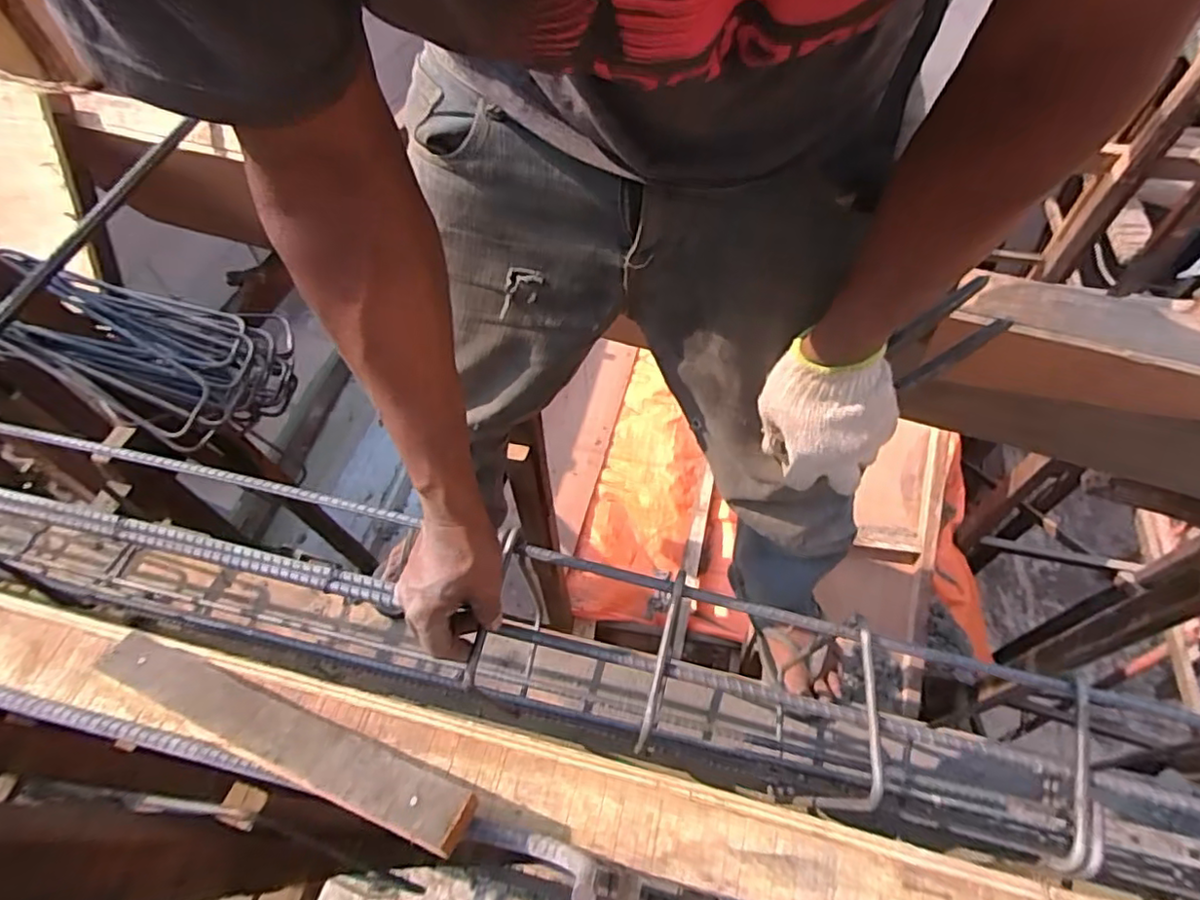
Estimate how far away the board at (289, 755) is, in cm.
45.8
